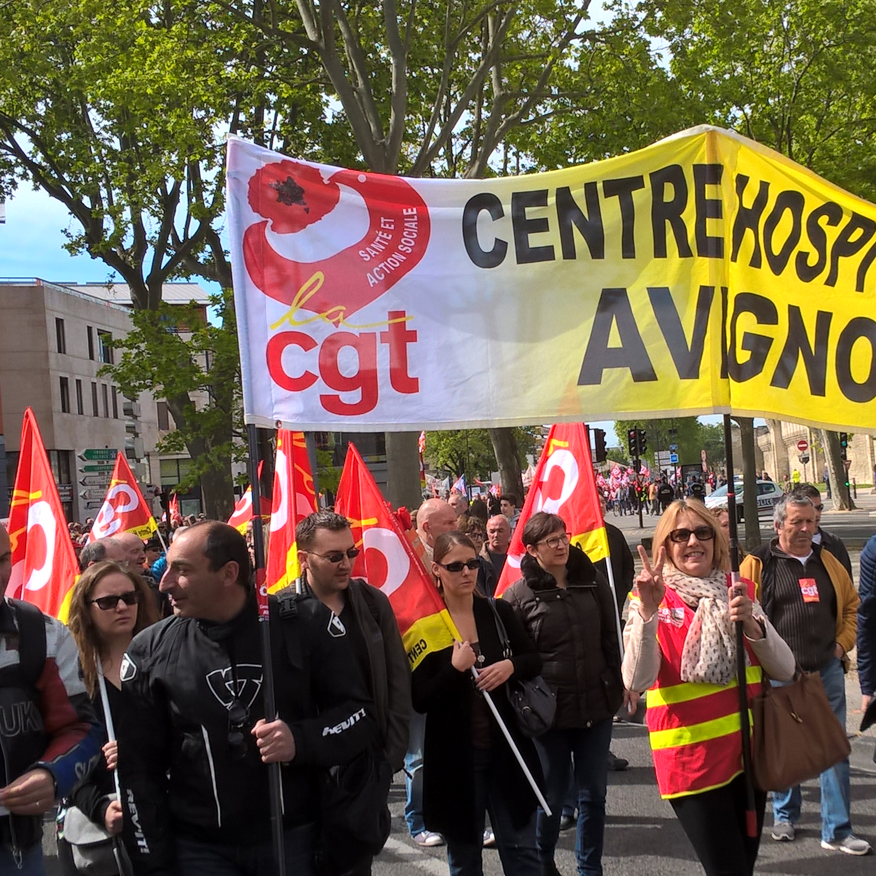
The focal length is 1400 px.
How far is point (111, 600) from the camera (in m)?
4.38
